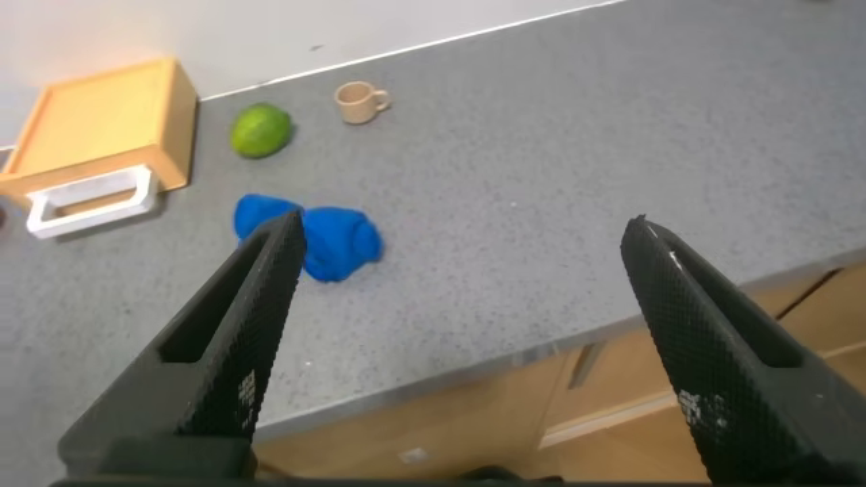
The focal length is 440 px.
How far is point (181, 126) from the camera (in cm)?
62.5
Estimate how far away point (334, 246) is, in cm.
45.7
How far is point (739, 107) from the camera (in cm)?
57.6
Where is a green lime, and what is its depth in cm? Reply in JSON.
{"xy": [263, 122], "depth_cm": 58.3}
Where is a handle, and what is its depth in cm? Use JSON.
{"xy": [133, 177], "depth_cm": 55.9}
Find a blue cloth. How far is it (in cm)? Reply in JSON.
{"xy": [344, 241], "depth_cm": 46.0}
